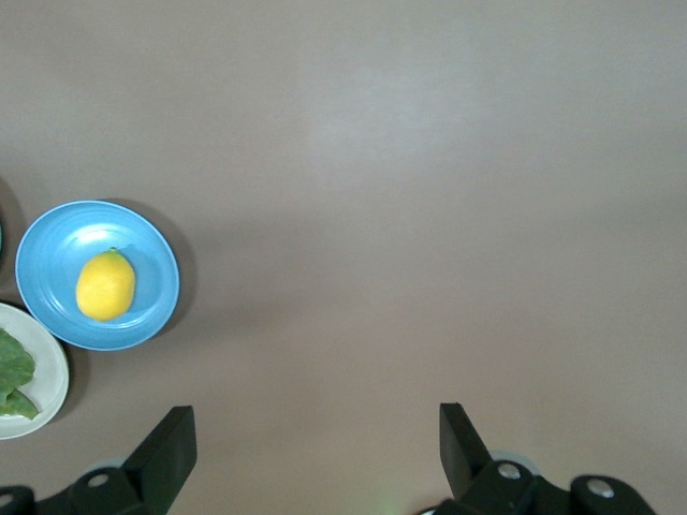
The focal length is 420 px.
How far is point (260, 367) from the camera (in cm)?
60.2
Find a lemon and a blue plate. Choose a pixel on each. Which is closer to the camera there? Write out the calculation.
Lemon: at (105, 287), depth: about 49.3 cm
Blue plate: at (147, 267), depth: about 55.1 cm
Compare the depths: 49.3 < 55.1
Closer to the camera: lemon
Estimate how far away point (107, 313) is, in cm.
50.3
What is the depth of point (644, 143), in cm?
56.5
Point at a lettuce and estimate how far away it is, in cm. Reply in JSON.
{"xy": [12, 372], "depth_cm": 54.5}
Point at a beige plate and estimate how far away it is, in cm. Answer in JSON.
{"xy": [52, 371], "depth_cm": 56.2}
